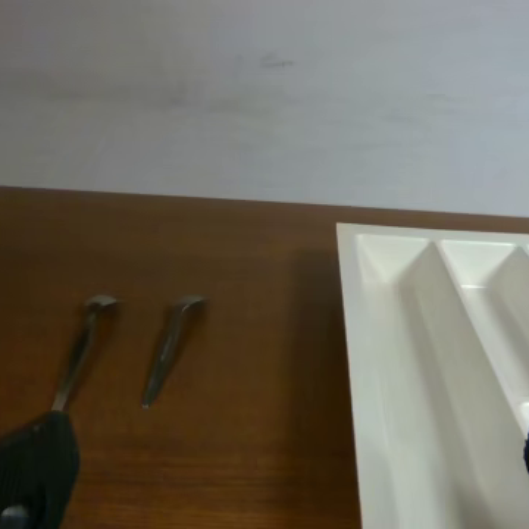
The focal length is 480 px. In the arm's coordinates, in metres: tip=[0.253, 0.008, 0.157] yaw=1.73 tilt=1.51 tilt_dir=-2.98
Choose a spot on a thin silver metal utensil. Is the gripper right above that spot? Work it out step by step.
Thin silver metal utensil: at (188, 301)
Going straight down, the gripper lands: below the image
Offset right in the image ≈ -0.093 m
Offset up in the image ≈ 0.281 m
Image right, in the arm's axes = (cos(yaw), sin(yaw)) = (cos(1.73), sin(1.73)) = (-0.159, 0.987)
Image up, in the arm's axes = (-sin(yaw), cos(yaw)) = (-0.987, -0.159)
Move = offset right × image right + offset up × image up = -0.093 × (-0.159, 0.987) + 0.281 × (-0.987, -0.159) = (-0.263, -0.136) m
Target = tip + move = (0.253, 0.008) + (-0.263, -0.136) = (-0.010, -0.128) m
Length of the move = √((-0.263)² + (-0.136)²) = 0.296 m
Lined up (within 0.02 m)? 0.296 ≥ 0.02, so no
